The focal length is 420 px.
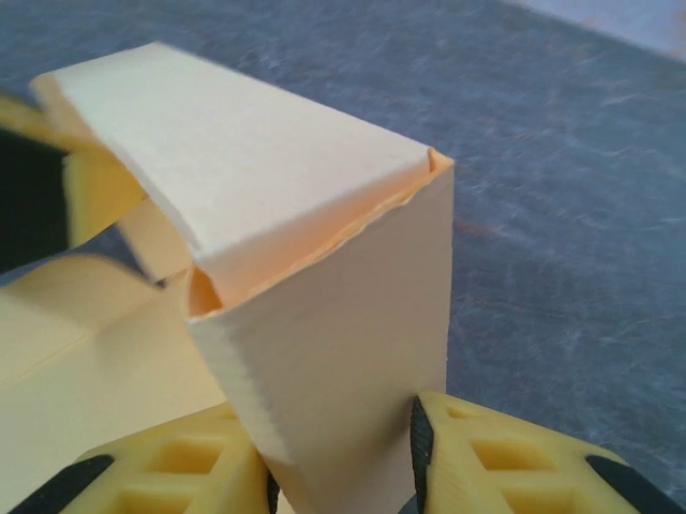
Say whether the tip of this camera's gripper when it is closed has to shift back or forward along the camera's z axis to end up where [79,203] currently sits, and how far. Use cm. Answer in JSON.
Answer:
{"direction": "forward", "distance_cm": 5.5}

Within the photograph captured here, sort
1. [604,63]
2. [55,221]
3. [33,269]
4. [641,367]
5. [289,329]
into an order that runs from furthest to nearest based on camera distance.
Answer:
1. [604,63]
2. [33,269]
3. [641,367]
4. [55,221]
5. [289,329]

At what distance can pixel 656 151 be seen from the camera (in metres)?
0.257

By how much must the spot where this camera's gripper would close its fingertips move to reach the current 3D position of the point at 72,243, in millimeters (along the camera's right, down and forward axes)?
(-101, -39, 59)

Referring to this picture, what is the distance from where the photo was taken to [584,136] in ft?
0.877

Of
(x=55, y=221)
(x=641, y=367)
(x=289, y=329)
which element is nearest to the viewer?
(x=289, y=329)

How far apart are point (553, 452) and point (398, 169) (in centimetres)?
5.0

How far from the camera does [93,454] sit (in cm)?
6.4

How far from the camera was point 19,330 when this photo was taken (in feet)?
0.632

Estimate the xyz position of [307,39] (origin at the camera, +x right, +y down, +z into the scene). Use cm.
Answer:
(-3.4, -18.1, 35.2)

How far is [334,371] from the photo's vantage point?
6.7cm

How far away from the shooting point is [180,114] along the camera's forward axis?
0.092 meters

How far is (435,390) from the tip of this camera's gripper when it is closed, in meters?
0.020

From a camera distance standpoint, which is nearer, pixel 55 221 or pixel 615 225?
pixel 55 221

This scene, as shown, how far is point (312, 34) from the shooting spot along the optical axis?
357mm

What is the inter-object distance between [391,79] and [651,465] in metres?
0.273

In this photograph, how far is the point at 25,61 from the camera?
0.344m

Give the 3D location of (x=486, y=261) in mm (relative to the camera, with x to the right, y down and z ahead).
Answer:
(70, 4, 212)

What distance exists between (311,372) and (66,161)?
0.413ft

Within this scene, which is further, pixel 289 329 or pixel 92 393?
pixel 92 393

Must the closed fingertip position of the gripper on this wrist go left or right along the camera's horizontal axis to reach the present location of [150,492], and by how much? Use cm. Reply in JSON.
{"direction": "left", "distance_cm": 2.7}

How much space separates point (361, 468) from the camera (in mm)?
86

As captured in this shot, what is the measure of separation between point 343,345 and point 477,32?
1.200 ft

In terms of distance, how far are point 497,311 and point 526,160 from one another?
4.38 inches

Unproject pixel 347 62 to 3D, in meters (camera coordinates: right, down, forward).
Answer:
(0.000, -0.150, 0.328)

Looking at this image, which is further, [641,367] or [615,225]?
[615,225]

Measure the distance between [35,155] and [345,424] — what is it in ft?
0.427
